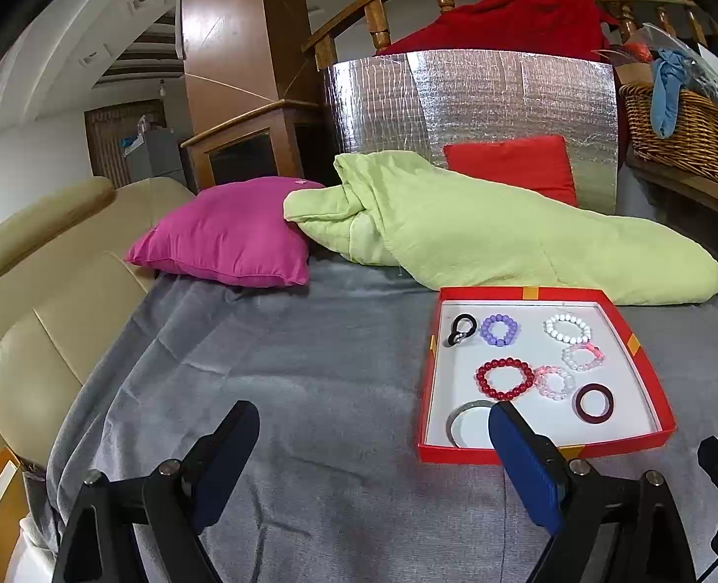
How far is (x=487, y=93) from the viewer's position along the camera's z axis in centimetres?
76.1

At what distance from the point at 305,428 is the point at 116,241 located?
0.688 meters

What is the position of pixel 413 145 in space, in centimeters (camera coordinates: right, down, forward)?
(17.8, -49.6, 93.2)

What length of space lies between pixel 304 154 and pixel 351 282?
58.4cm

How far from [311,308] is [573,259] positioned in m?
0.451

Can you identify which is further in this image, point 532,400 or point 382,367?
point 382,367

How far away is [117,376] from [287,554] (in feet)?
1.477

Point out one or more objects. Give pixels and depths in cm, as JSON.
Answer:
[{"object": "grey cloth", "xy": [298, 377], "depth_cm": 36.1}]

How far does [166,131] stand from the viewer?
3237 millimetres

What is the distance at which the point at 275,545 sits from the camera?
0.591ft

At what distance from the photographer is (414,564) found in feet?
0.500

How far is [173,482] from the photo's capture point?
58 mm

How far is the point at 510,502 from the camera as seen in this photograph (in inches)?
7.03

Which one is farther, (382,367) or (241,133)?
(241,133)

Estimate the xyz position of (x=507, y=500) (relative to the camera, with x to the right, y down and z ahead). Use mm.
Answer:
(120, 167, 181)

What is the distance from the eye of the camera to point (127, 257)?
0.497 m

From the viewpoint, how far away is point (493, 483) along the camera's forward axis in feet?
0.652

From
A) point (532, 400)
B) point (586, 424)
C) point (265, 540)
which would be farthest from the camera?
point (532, 400)
